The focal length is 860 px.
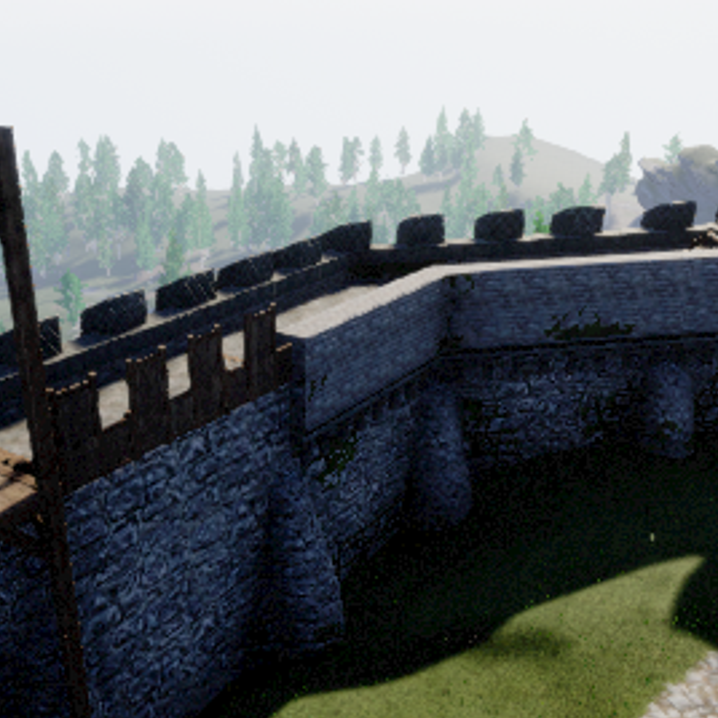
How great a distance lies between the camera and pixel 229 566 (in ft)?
70.4

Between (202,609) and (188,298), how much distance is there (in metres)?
8.74

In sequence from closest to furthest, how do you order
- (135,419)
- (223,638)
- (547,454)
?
(135,419), (223,638), (547,454)

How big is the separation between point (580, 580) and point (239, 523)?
10075 mm

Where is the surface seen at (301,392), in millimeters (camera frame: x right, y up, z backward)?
(-1612, -964, -22334)

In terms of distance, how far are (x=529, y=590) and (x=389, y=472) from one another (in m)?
6.03

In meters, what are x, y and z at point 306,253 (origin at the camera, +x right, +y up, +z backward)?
(-1.92, 3.36, -28.99)

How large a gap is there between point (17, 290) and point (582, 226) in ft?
81.9

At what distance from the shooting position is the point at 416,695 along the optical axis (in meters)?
21.5

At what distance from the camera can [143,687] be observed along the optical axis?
757 inches

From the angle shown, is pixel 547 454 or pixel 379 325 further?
pixel 547 454

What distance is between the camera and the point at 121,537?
1773cm

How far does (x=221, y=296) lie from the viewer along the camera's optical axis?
2555 centimetres

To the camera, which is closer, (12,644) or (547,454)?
(12,644)

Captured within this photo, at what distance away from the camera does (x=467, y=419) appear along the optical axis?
30810 mm

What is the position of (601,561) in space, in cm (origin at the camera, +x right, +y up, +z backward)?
(686, -603, -2577)

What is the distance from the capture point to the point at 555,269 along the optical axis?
29.3 meters

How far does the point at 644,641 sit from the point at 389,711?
21.1ft

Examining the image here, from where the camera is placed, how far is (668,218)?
34536mm

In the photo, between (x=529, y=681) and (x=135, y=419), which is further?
(x=529, y=681)

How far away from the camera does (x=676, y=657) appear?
68.8 ft

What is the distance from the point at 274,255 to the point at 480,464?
413 inches

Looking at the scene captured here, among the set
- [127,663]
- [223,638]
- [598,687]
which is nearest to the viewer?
[127,663]
